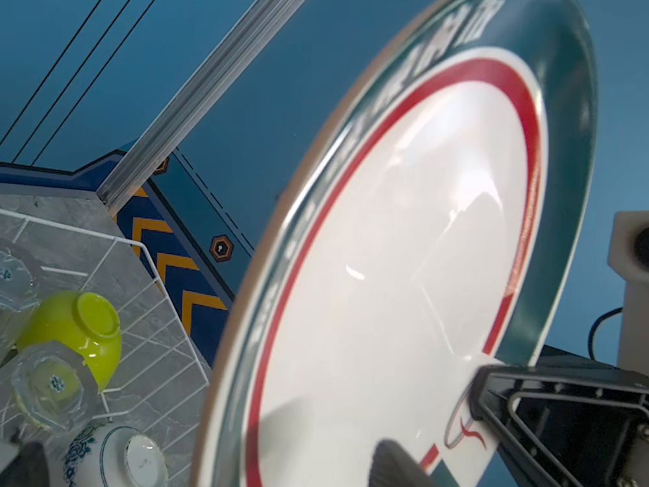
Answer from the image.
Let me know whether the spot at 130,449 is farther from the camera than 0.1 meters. yep
